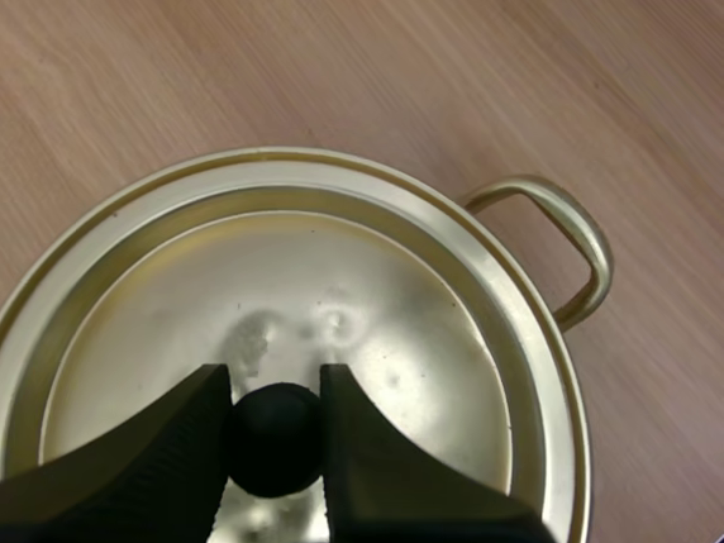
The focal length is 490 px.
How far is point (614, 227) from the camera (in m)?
0.25
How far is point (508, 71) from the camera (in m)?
0.27
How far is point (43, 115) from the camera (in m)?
0.24
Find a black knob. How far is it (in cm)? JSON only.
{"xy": [272, 437], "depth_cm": 11.6}
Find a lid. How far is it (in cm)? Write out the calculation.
Position in the image: (275, 263)
Opposite edges: (3, 308), (571, 368)
Span in pixels = √((571 - 3)² + (368 - 308)²) = 571 px
True span ≈ 17.7 cm
Distance = focal length × true span / span in pixels = 490 × 17.7 / 571 = 15.2 cm
